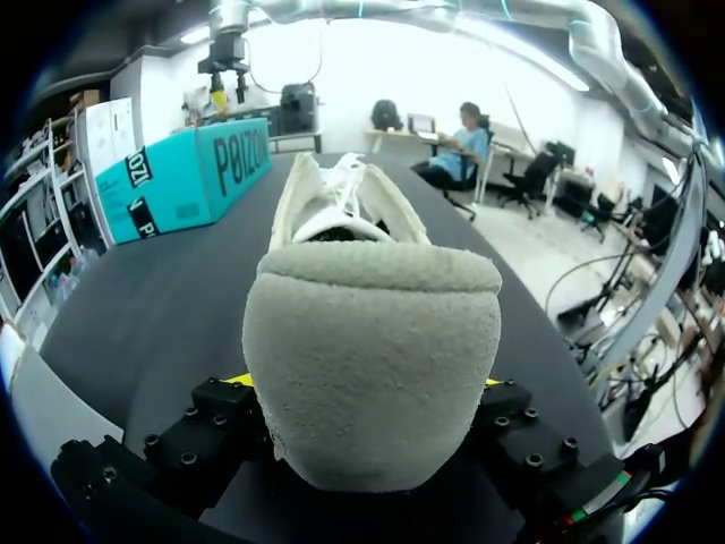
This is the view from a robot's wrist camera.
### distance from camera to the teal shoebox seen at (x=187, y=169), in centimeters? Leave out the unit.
24.9

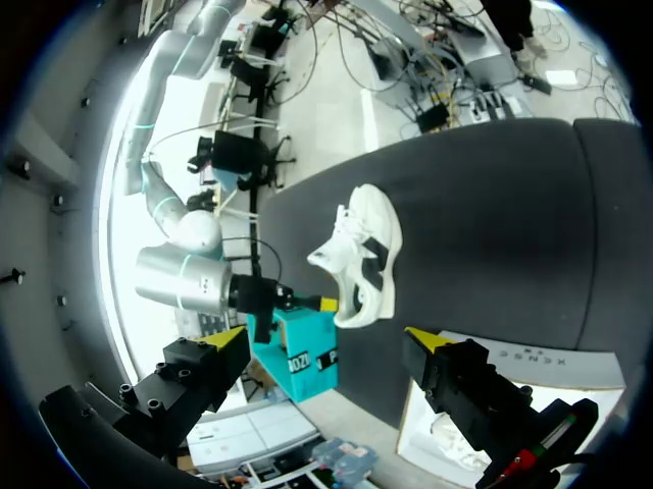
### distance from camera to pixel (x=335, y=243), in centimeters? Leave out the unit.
40.3

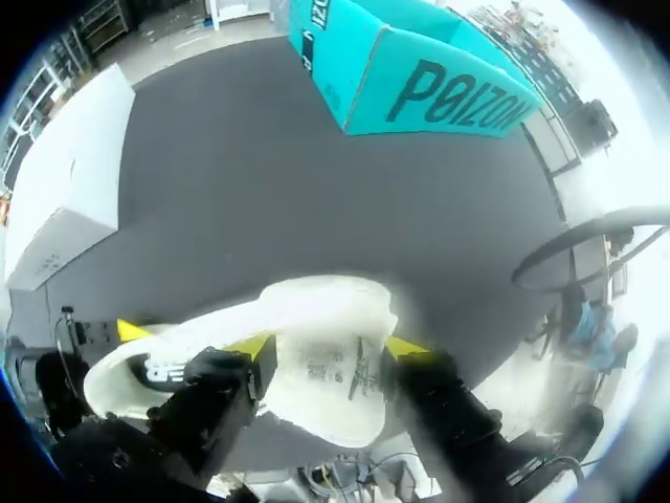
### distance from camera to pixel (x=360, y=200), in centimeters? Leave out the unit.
24.0

